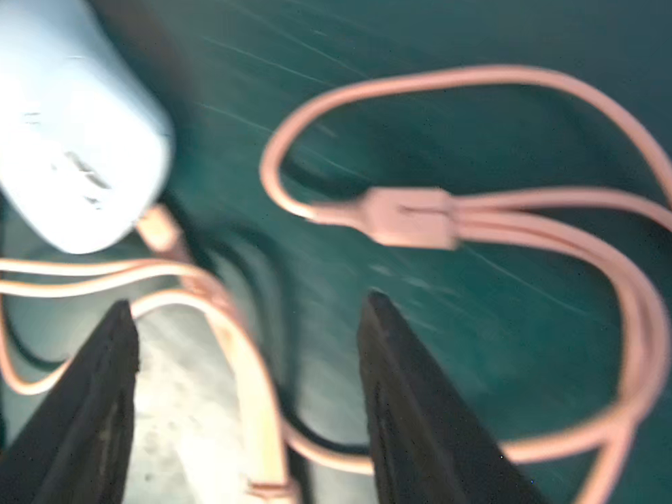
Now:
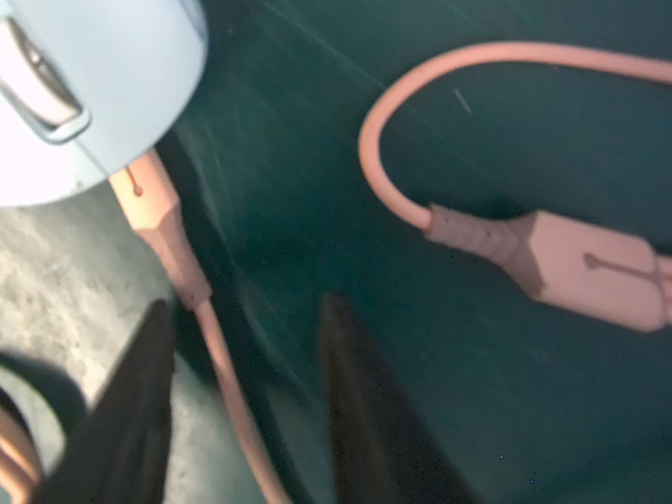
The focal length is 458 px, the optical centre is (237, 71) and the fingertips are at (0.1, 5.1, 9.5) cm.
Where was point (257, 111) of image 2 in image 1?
[215, 170]
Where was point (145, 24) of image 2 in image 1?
[134, 138]
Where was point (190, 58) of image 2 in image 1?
[158, 149]
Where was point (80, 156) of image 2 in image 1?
[115, 214]
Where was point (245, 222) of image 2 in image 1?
[218, 236]
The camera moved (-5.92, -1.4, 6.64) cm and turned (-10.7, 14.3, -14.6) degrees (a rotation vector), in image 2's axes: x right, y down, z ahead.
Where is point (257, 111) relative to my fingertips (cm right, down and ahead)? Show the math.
Same point in image 1: (215, 170)
Lens distortion: small
Without the rotation = (215, 170) rotated by (10.7, -14.3, 14.6) degrees = (85, 62)
Parallax in x = 85 − 257 = -172 px
Pixels from centre = 85 − 237 = -152 px
Depth = (focal length × move right − pixels from centre × move ahead) ÷ parallax = (458 × (-5.92) − (-152) × 6.64) ÷ (-172) = (-2711.36 − (-1009.28)) ÷ (-172) = -1702.08 ÷ (-172) = 9.9 cm
Right of the camera = (x − centre x) × depth ÷ focal length = (257 − 237) × 9.9 ÷ 458 = 0.4 cm
Down from the camera = (y − centre y) × depth ÷ focal length = (111 − 71) × 9.9 ÷ 458 = 0.9 cm
Offset = (right, down, depth) − fingertips = (0.4, 0.9, 9.9) − (0.1, 5.1, 9.5) = (0.3, -4.2, 0.4) cm
Would the fingertips close on that exact spot? no
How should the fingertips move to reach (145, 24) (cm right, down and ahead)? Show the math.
Same point in image 1: (134, 138)
Lens distortion: small
Without the rotation = (134, 138) rotated by (10.7, -14.3, 14.6) degrees = (2, 9)
Parallax in x = 2 − 145 = -143 px
Pixels from centre = 2 − 237 = -235 px
Depth = (focal length × move right − pixels from centre × move ahead) ÷ parallax = (458 × (-5.92) − (-235) × 6.64) ÷ (-143) = (-2711.36 − (-1560.4)) ÷ (-143) = -1150.96 ÷ (-143) = 8.0 cm
Right of the camera = (x − centre x) × depth ÷ focal length = (145 − 237) × 8.0 ÷ 458 = -1.6 cm
Down from the camera = (y − centre y) × depth ÷ focal length = (24 − 71) × 8.0 ÷ 458 = -0.8 cm
Offset = (right, down, depth) − fingertips = (-1.6, -0.8, 8.0) − (0.1, 5.1, 9.5) = (-1.7, -5.9, -1.5) cm
Would the fingertips close on that exact spot? no
